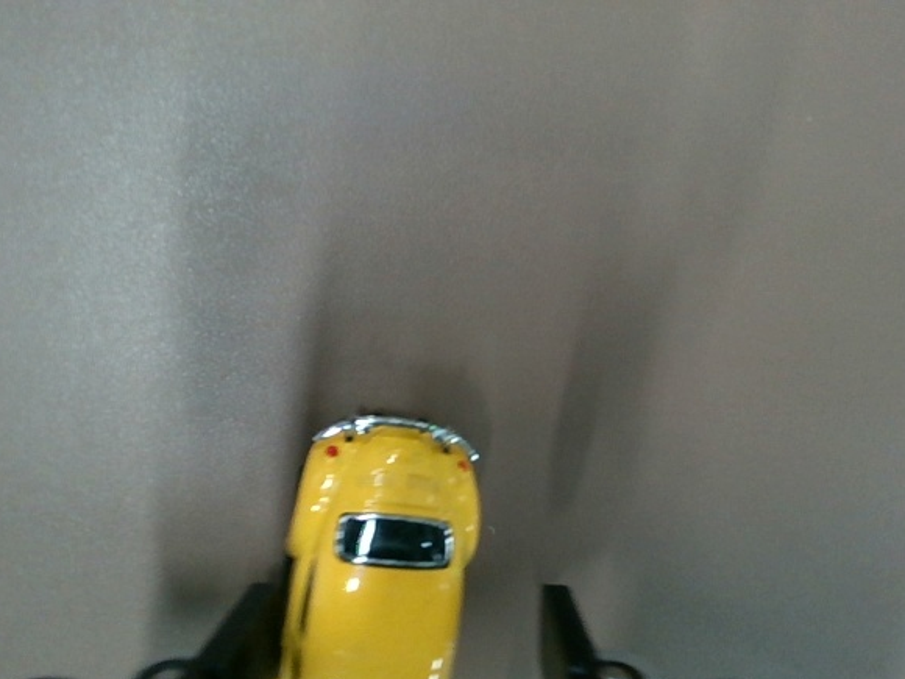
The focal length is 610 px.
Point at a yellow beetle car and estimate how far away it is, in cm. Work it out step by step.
Position in the image: (384, 531)
Opposite edges: (291, 576), (461, 603)
Size in the image = sqrt((461 - 291)**2 + (603 - 576)**2) = 172 px
Actual size ~ 3.8 cm
Distance from the camera = focal length * actual size / size in the image = 610 * 3.8 / 172 = 13.5 cm
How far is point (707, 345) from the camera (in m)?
0.158
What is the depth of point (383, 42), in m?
0.128
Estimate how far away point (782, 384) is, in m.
0.164
